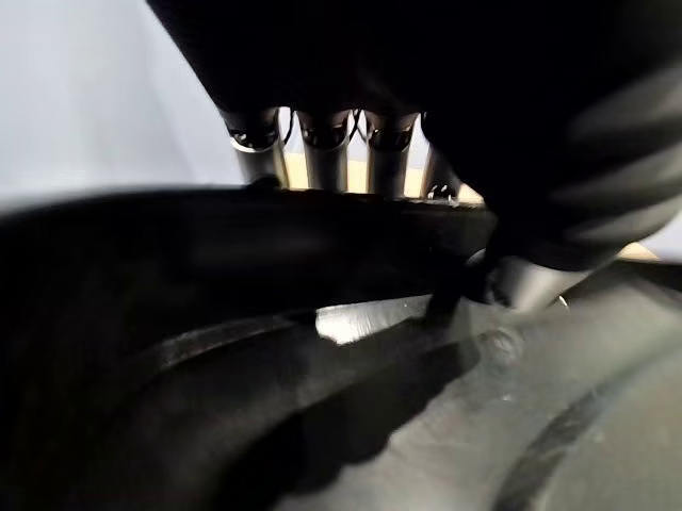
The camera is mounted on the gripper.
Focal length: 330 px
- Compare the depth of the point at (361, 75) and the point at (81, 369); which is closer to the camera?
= point at (361, 75)
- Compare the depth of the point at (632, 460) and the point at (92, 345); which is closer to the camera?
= point at (92, 345)
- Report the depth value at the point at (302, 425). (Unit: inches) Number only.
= 5.0
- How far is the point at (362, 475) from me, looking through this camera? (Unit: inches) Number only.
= 5.1
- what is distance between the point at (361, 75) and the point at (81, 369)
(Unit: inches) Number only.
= 4.8
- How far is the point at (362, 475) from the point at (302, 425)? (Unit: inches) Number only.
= 1.2
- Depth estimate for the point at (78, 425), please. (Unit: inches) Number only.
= 4.3
